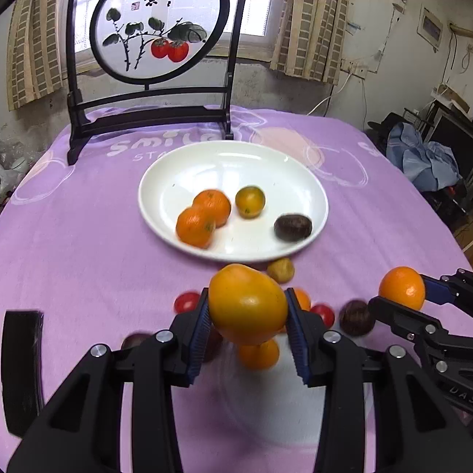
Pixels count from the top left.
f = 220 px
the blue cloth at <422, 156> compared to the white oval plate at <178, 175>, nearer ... the white oval plate
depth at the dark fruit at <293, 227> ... 24.7 cm
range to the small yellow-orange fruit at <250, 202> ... 26.8 cm
